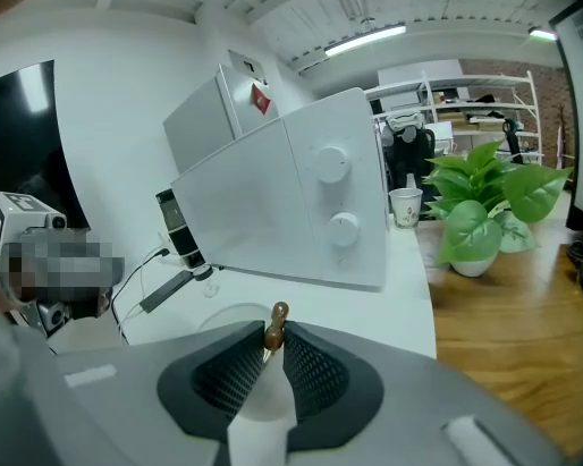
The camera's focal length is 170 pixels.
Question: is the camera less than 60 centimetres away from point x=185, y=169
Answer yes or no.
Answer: no

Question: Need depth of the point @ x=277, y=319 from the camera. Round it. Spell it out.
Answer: ten centimetres

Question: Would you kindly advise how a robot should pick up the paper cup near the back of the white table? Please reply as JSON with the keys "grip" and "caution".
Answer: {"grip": "Close the fingers gently around the sides of the cup and keep it upright", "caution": "Avoid squeezing hard, as the cup could crumple, and move slowly in case it has something in it"}

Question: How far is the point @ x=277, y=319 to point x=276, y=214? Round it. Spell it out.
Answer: eighteen centimetres

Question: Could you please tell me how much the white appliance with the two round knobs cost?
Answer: I'm sorry, but I can't tell its price from the photo.

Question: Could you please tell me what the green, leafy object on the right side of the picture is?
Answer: A potted plant

